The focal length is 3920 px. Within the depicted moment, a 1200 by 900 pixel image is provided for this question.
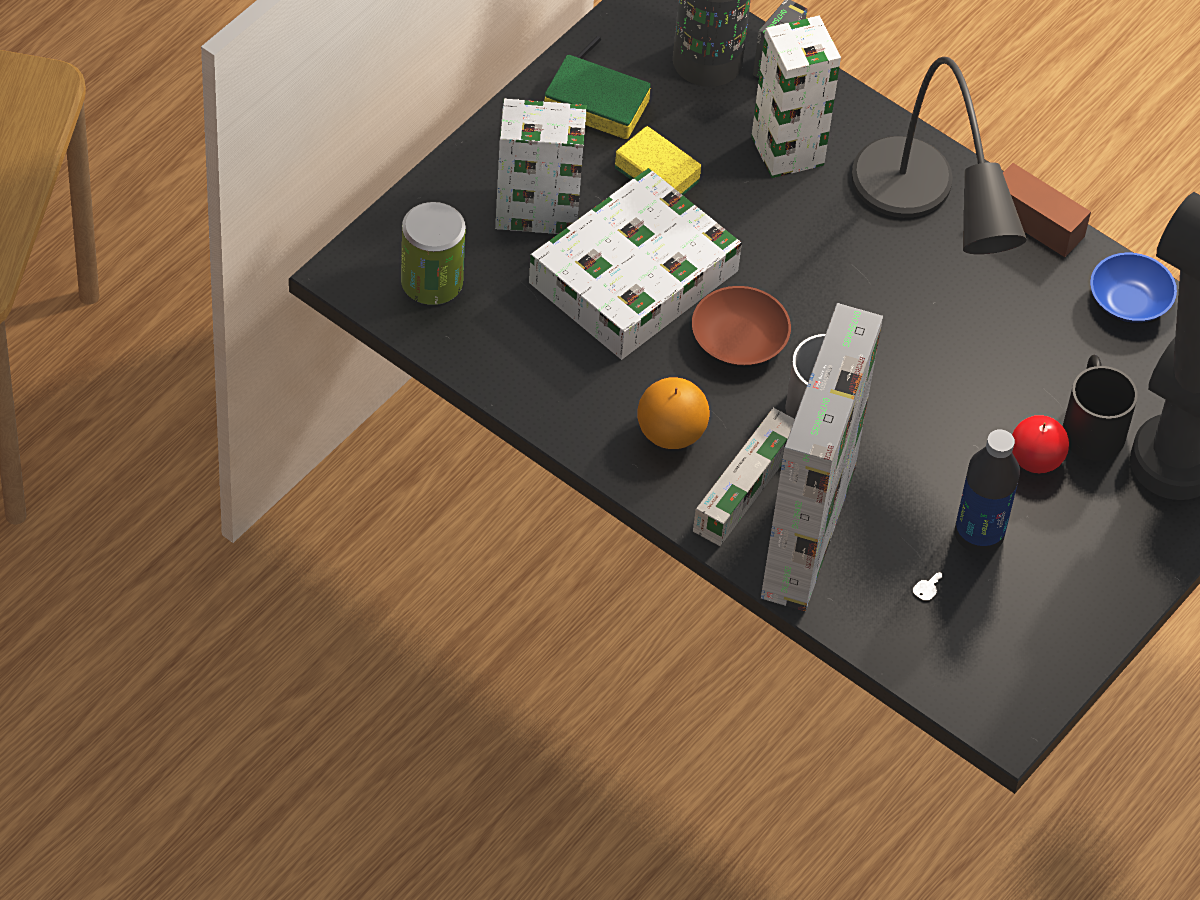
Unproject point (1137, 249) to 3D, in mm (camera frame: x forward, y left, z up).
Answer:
(5589, -767, 286)

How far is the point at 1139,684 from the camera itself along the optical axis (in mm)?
5155

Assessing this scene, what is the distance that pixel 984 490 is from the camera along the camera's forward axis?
14.385ft

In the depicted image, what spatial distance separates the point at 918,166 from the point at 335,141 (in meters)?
0.714

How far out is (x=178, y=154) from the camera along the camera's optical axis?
5595mm

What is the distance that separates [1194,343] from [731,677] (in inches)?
41.57

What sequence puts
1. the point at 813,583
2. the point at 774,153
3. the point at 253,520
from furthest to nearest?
the point at 253,520, the point at 774,153, the point at 813,583

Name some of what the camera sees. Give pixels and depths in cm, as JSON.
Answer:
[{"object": "box", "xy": [743, 479], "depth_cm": 446.7}, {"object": "mug", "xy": [1099, 411], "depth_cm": 460.4}]

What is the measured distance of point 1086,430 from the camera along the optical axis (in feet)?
14.854

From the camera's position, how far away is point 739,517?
4.480 m

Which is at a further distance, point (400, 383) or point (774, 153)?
point (400, 383)

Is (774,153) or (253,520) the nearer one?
(774,153)

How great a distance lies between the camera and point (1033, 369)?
464.0cm

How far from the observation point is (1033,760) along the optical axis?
14.178ft

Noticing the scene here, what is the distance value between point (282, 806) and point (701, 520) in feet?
2.717

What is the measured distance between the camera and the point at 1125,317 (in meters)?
4.657

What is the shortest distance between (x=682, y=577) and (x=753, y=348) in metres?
0.656

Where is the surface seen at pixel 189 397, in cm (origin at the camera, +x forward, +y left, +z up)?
(534.5, 56.0, 7.2)
